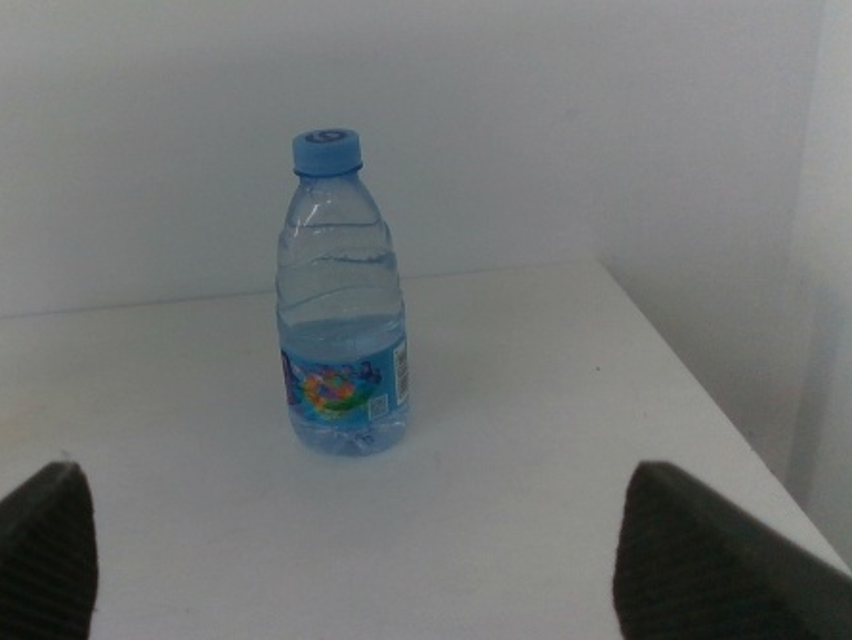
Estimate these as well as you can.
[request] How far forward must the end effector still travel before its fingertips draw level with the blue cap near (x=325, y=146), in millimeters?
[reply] The axial distance from the jaws to the blue cap near (x=325, y=146) is 289 mm.
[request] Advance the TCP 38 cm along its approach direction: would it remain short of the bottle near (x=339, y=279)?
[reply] No.
